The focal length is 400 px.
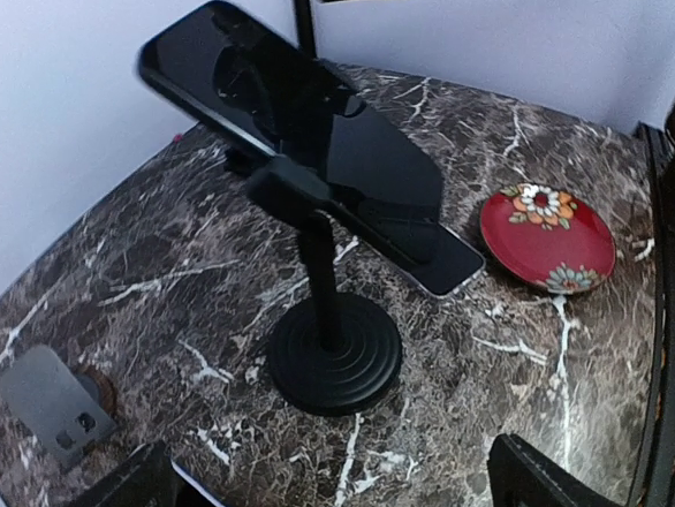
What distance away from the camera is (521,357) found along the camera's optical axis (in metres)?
0.306

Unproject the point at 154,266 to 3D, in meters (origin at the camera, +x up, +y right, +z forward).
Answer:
(-0.015, -0.205, 0.411)

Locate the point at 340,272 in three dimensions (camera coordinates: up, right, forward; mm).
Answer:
(-19, 3, 387)

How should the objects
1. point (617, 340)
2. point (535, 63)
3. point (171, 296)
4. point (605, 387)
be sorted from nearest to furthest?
point (605, 387), point (617, 340), point (171, 296), point (535, 63)

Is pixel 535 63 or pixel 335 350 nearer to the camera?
pixel 335 350

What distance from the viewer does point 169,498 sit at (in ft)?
0.281

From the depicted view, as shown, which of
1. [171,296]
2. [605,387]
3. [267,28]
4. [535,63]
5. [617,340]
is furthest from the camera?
[535,63]

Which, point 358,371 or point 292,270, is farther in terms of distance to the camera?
point 292,270

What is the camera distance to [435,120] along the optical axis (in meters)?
0.570

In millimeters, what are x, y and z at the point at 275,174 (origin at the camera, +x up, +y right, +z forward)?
(27, -21, 131)

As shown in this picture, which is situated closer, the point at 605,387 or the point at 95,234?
the point at 605,387

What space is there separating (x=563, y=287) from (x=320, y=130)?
0.979ft

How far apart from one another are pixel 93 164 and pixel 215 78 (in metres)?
0.501

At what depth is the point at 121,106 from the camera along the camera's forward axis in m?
0.513

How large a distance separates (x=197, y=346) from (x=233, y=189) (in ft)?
0.738

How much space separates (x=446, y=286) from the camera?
0.352 metres

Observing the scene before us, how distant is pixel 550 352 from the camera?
0.305 metres

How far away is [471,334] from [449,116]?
1.248 ft

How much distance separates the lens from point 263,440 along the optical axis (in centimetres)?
27.8

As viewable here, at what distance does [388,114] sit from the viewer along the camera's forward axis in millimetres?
589

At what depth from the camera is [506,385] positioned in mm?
291

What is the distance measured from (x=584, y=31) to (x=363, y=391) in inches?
26.61

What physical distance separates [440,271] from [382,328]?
85mm
